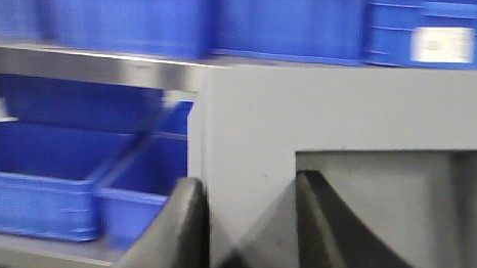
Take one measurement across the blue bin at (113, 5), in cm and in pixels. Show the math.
Real size ≈ 34.3 cm
Edge pixels: (46, 0), (211, 14)
Size in the image = √((211 − 46)² + (14 − 0)²) = 166 px
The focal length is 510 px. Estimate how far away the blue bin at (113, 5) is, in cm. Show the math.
Distance from the camera = focal length × real size / size in the image = 510 × 34.3 / 166 = 105.4 cm
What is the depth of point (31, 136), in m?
1.52
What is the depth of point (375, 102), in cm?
12.3
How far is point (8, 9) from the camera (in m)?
1.10
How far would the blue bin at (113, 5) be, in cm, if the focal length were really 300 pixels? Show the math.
Distance from the camera = focal length × real size / size in the image = 300 × 34.3 / 166 = 62.0 cm
